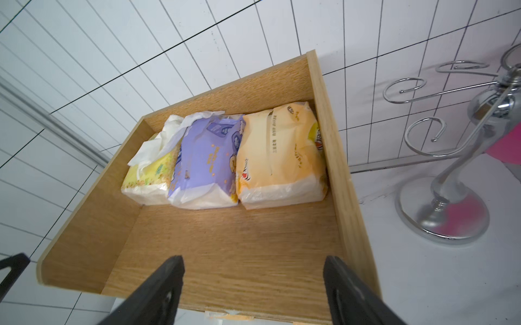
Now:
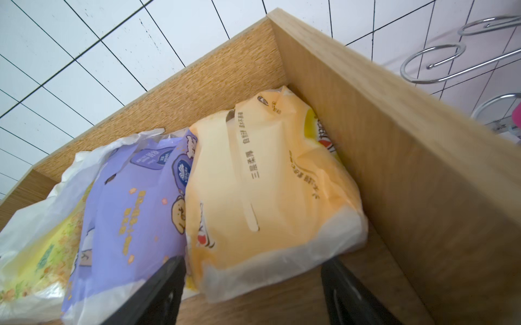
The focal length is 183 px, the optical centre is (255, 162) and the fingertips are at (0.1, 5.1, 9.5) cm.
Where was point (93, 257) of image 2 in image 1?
[190, 173]
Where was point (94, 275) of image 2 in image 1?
[191, 180]
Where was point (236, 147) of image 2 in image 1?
[268, 136]
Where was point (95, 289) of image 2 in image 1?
[191, 186]
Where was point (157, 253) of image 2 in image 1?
[223, 177]
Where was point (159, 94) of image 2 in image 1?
[228, 89]
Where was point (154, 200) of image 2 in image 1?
[223, 153]
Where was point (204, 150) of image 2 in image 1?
[252, 133]
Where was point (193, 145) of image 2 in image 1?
[243, 126]
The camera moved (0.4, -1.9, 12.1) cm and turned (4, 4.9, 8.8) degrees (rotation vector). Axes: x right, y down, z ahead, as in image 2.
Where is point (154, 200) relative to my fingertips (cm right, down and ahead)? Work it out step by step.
Same point in image 1: (223, 153)
Lens distortion: small
With the camera's turn undone = (223, 153) rotated by (-4, -4.9, -8.8) degrees = (207, 172)
Shift in x = 207 - 154 = 53 px
Pixels from centre = 207 - 255 = -48 px
Depth = (focal length * move right - pixels from centre * move ahead) / shift = (183 * 0.4 - (-48) * 12.1) / 53 = (73.2 - (-580.8)) / 53 = 654 / 53 = 12.3 cm
Right of the camera ~ -6.8 cm
Down from the camera ~ 2.4 cm
Offset = (right, down, depth) - fingertips = (-6.8, 2.4, 12.3) - (0.1, 5.1, 9.5) = (-6.9, -2.7, 2.8) cm
Would closing now pinch that exact spot? no
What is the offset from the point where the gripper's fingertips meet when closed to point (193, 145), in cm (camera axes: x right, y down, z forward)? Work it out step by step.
Same point in image 1: (243, 126)
Lens distortion: small
With the camera's turn undone = (243, 126) rotated by (-4, -4.9, -8.8) degrees = (223, 142)
Shift in x = 223 - 193 = 30 px
Pixels from centre = 223 - 255 = -32 px
Depth = (focal length * move right - pixels from centre * move ahead) / shift = (183 * 0.4 - (-32) * 12.1) / 30 = (73.2 - (-387.2)) / 30 = 460.4 / 30 = 15.3 cm
Right of the camera = (x - centre x) * depth / focal length = (193 - 255) * 15.3 / 183 = -5.2 cm
Down from the camera = (y - centre y) * depth / focal length = (145 - 162) * 15.3 / 183 = -1.4 cm
Offset = (right, down, depth) - fingertips = (-5.2, -1.4, 15.3) - (0.1, 5.1, 9.5) = (-5.3, -6.5, 5.8) cm
Would closing now pinch that exact spot? no
